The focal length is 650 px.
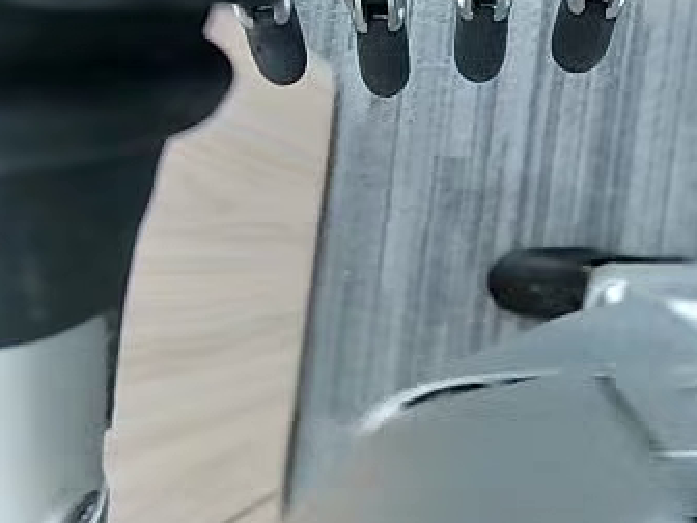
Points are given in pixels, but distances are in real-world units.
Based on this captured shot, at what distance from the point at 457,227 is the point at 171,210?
29.2cm

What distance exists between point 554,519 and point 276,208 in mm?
532

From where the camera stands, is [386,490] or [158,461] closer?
[386,490]

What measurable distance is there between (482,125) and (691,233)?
211mm

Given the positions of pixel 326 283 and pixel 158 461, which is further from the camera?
pixel 326 283

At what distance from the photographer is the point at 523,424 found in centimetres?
11.0

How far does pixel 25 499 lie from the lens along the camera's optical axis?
0.261ft

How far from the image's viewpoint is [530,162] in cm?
62.0

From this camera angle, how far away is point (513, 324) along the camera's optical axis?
63.4 centimetres

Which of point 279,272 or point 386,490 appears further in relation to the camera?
point 279,272

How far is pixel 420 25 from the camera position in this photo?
65.1 centimetres

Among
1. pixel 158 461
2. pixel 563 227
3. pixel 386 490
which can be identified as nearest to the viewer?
pixel 386 490

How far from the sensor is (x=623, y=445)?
4.34 inches

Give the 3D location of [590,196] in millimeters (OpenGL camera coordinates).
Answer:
(224, 61, -603)

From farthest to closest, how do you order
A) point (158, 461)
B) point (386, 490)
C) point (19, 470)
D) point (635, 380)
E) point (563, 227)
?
1. point (563, 227)
2. point (158, 461)
3. point (635, 380)
4. point (386, 490)
5. point (19, 470)

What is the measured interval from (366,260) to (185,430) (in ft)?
0.815

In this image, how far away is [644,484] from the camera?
0.339 ft

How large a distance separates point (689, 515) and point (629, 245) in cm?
53.7

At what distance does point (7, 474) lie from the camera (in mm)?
75

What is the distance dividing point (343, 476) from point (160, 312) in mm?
400

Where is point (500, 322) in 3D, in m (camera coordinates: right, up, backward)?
(0.147, -0.058, -0.638)

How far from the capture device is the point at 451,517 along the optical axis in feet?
0.323

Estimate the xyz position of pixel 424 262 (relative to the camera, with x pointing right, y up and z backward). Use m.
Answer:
(0.076, 0.000, -0.660)
